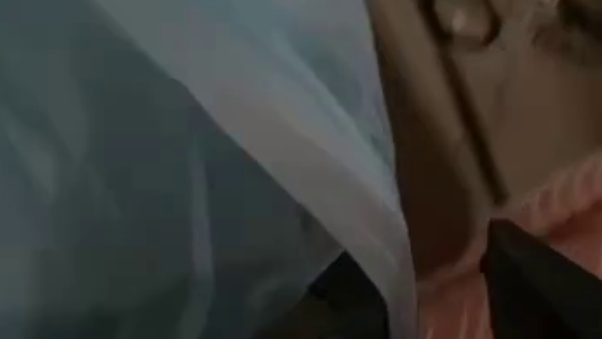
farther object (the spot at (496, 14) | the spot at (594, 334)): the spot at (496, 14)
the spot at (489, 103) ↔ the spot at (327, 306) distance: 1.69 m
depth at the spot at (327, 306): 0.07 m
